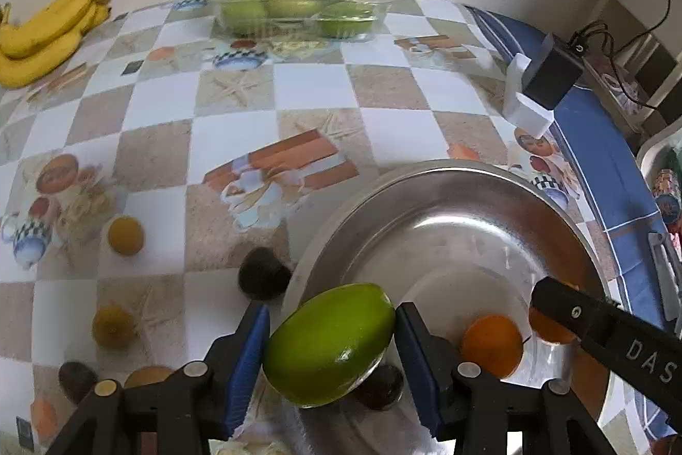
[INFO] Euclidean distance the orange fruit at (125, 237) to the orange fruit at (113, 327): 5.5 centimeters.
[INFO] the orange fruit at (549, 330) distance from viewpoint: 13.0 centimeters.
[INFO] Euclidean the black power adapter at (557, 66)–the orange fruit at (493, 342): 24.2 centimeters.
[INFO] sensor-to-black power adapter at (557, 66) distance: 20.0 centimeters.
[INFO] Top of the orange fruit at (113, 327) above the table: 2.1 centimeters.
